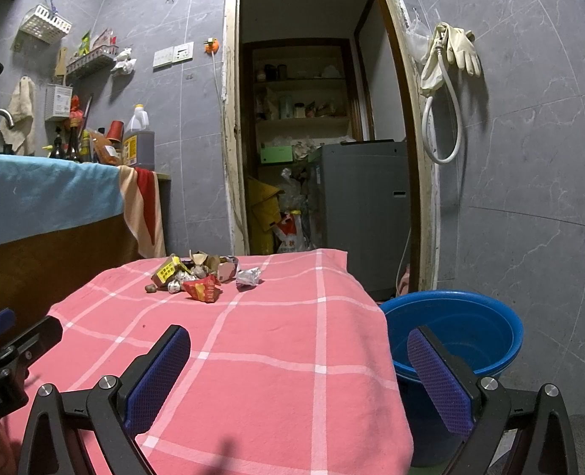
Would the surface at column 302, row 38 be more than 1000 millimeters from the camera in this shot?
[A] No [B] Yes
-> B
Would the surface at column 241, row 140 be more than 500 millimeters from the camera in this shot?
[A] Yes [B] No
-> A
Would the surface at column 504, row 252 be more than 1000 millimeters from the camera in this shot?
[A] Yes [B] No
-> B
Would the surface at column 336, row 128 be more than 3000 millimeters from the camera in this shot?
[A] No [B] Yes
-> A
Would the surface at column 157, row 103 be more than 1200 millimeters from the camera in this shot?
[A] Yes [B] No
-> B
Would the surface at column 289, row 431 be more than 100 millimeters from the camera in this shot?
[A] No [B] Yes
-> B
